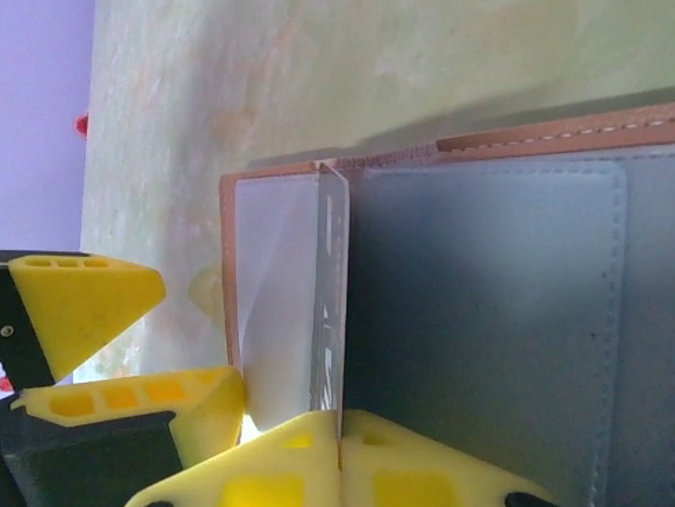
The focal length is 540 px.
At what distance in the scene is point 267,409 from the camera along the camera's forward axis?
159 millimetres

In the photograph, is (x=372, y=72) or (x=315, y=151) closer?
(x=372, y=72)

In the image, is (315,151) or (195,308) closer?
(315,151)

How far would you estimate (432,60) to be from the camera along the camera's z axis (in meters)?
0.107

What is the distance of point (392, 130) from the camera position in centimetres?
11.7

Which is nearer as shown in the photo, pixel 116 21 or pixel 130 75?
pixel 130 75

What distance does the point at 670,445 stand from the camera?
2.60 inches

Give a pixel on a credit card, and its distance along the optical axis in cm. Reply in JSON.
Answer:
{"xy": [330, 296], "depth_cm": 12.7}

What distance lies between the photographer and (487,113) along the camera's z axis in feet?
0.310

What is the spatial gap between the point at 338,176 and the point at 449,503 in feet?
0.253

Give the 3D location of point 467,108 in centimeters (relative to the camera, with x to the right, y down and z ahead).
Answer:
(2.4, -2.7, 9.9)

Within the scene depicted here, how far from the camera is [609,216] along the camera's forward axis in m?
0.073

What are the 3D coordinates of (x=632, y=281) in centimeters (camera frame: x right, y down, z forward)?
(3.8, 0.4, 7.0)

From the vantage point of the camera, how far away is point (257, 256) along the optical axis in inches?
6.64

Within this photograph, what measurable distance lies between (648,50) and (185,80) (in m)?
0.224

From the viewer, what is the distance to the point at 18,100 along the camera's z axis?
58.4cm

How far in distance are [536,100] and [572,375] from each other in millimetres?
43

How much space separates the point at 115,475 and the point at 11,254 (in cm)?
14.4
